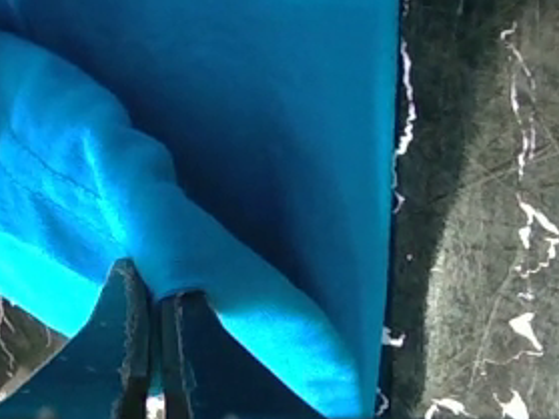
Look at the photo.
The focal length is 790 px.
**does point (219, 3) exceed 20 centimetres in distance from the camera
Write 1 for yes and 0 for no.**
0

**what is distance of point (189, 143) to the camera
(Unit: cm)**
about 19.4 centimetres

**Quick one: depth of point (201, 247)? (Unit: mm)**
about 143 millimetres

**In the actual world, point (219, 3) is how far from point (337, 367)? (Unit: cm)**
about 9.0 centimetres

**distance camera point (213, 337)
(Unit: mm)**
about 102 millimetres

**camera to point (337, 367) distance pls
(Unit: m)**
about 0.193 metres

